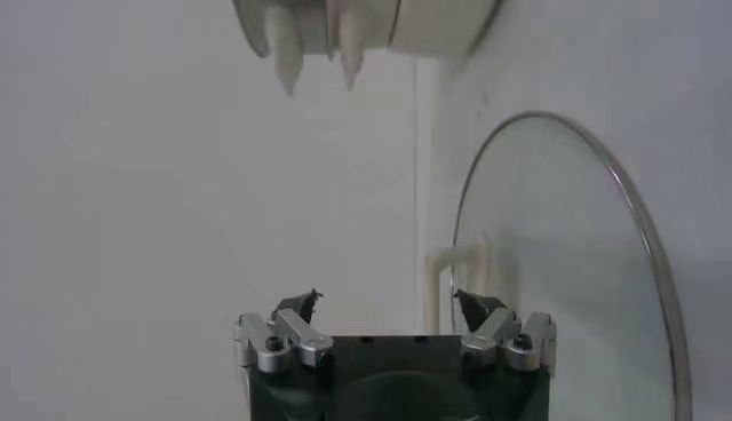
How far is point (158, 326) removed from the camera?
607mm

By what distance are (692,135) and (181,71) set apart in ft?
2.15

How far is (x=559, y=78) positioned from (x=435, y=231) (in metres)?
0.29

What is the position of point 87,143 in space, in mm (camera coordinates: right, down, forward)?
(-440, -107, 584)

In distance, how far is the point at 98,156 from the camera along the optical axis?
0.59 metres

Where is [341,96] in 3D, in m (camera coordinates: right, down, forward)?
(-0.045, -0.196, 0.640)

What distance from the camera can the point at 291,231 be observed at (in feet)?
2.09

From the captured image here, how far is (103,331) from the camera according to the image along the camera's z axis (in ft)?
1.95

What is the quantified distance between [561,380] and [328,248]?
1.508ft

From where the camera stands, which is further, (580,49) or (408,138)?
(408,138)

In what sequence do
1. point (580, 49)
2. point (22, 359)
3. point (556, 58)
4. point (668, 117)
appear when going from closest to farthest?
point (668, 117)
point (580, 49)
point (556, 58)
point (22, 359)

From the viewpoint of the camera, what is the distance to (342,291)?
65.1 centimetres

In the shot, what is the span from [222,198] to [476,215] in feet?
1.40

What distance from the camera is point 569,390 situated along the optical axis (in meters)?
0.22

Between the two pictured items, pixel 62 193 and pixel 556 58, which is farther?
pixel 62 193

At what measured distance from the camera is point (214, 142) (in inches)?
24.15

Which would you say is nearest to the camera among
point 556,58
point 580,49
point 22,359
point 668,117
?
point 668,117

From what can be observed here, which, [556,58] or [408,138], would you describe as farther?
[408,138]

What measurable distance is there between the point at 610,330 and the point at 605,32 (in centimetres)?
15.4

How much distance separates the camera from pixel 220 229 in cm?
61.9

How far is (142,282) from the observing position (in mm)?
602

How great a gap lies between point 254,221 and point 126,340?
277 millimetres

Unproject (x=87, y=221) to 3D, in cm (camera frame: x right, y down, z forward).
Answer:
(-44.2, 1.5, 58.8)
